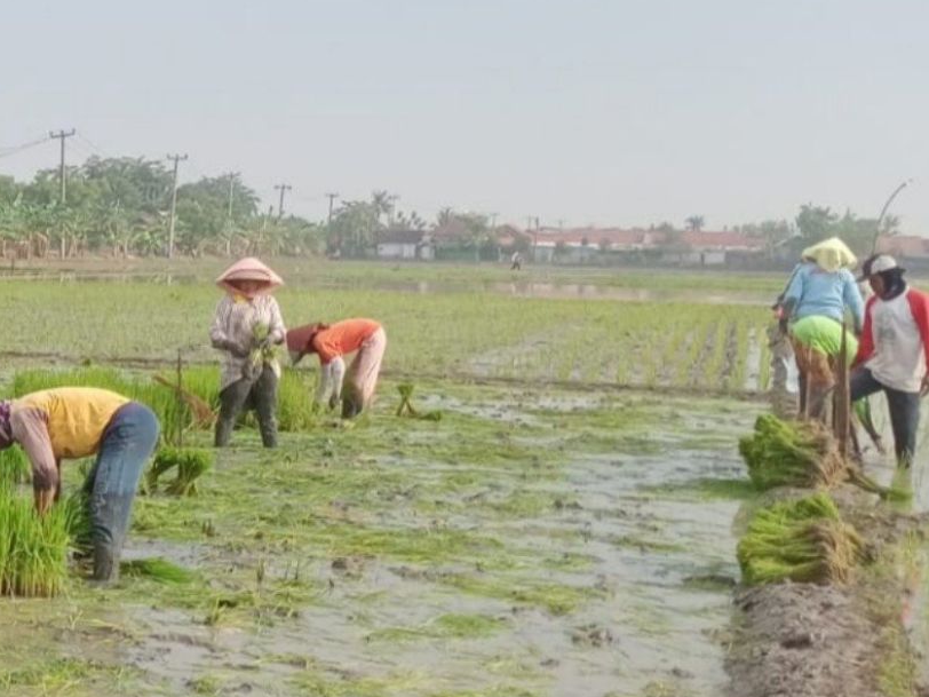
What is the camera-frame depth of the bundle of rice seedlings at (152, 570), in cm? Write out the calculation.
Edge pixels: (120, 563), (193, 575)
Physical span across the line of sight: about 25.7 cm
Span in pixels = sqrt((193 - 120)^2 + (575 - 563)^2) = 74 px
Focal length: about 1460 px
Depth = focal length * physical span / span in pixels = 1460 * 25.7 / 74 = 507.1 cm
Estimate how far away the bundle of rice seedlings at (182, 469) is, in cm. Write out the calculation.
Edge pixels: (149, 470), (208, 470)
Physical span across the line of sight: about 26.4 cm
Span in pixels = 208 - 149 = 59 px
Depth = focal length * physical span / span in pixels = 1460 * 26.4 / 59 = 653.3 cm
